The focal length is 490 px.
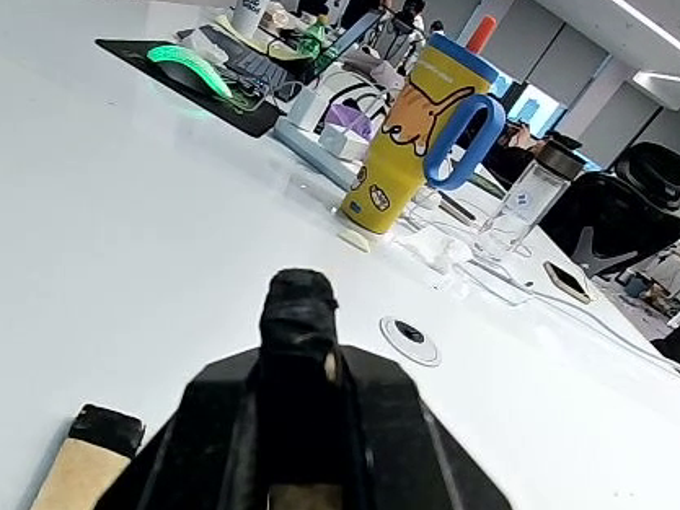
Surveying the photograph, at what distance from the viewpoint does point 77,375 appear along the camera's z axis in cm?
20.0

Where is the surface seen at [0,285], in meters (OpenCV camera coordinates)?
(-0.160, 0.014, 0.221)

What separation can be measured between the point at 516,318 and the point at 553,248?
2.346ft

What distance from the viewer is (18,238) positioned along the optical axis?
25.7cm

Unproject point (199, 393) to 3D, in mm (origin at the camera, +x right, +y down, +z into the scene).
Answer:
(-22, 22, 74)

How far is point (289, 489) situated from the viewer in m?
0.076

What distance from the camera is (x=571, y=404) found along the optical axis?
478 millimetres

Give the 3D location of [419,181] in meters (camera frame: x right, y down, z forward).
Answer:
(0.092, -0.083, 0.605)

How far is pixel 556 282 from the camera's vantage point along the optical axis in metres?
0.929

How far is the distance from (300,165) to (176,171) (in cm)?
27.7

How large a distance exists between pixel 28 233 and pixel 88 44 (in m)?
0.468

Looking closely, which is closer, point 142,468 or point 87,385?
point 142,468

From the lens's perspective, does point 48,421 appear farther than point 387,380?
Yes

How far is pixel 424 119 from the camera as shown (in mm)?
576

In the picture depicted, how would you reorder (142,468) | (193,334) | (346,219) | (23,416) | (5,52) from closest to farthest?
(142,468)
(23,416)
(193,334)
(5,52)
(346,219)

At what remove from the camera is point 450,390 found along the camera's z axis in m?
0.375

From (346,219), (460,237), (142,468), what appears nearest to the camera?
(142,468)

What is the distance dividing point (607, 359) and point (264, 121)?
60.3cm

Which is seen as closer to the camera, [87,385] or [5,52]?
[87,385]

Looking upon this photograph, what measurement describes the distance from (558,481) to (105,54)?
0.677 metres

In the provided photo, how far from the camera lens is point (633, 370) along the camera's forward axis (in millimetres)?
704

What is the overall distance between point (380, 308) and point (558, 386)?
20.9 cm

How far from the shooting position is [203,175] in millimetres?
479
